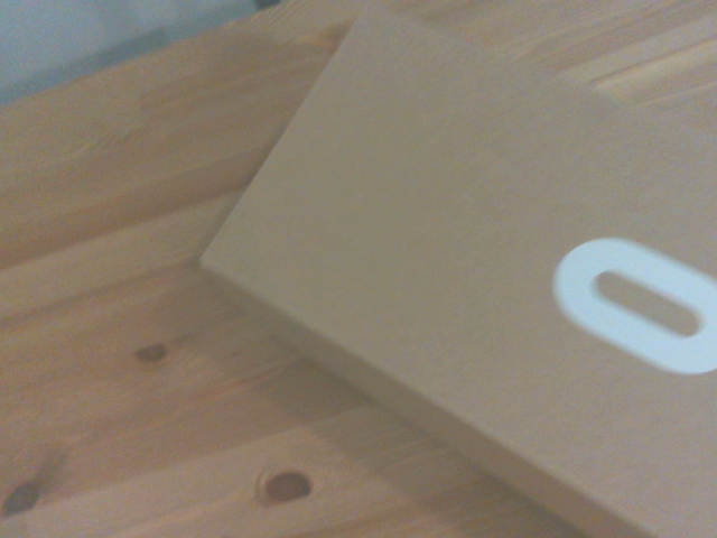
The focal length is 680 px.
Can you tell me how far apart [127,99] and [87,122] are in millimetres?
39

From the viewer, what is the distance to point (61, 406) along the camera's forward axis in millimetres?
506

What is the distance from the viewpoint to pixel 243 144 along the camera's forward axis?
0.555m

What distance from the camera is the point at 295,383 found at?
1.587 ft

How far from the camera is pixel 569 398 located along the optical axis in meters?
0.378

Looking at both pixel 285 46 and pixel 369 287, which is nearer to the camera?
pixel 369 287

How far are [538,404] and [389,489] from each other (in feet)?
0.419

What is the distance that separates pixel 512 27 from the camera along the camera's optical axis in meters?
0.549

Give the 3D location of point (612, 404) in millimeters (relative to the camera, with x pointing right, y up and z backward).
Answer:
(141, -70, -374)

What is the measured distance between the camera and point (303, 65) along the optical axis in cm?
57.1

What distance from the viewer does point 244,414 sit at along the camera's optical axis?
482mm

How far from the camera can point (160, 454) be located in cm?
48.2

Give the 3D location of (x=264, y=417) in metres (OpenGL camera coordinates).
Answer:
(-0.064, -0.099, -0.479)

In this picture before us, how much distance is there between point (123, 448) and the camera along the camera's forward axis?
0.488 meters

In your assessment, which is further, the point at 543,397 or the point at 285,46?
the point at 285,46

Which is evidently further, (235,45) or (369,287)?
(235,45)

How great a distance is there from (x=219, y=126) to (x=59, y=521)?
12.70 inches

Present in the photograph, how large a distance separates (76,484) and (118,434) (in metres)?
0.044

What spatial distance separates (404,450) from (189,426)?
0.154 meters

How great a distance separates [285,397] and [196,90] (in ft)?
0.905

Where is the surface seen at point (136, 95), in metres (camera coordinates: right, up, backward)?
(-0.188, 0.156, -0.586)
